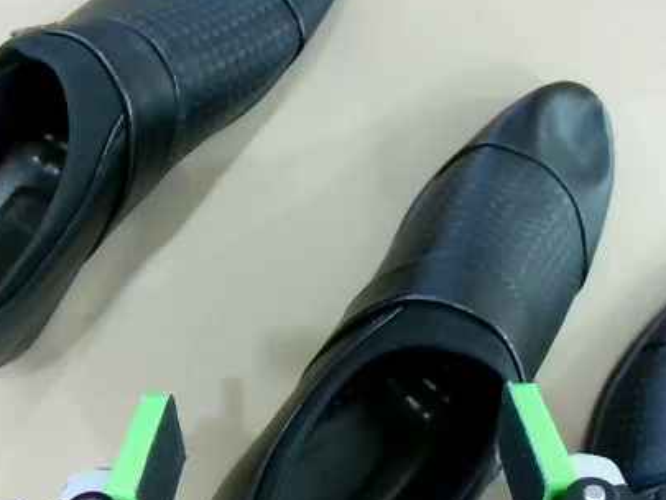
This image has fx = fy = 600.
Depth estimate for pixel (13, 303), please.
About 16.9 cm from the camera.
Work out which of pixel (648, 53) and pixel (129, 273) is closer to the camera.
It's pixel (129, 273).
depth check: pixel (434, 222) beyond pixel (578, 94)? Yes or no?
No
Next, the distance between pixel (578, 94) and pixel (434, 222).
The distance is about 10.9 cm.
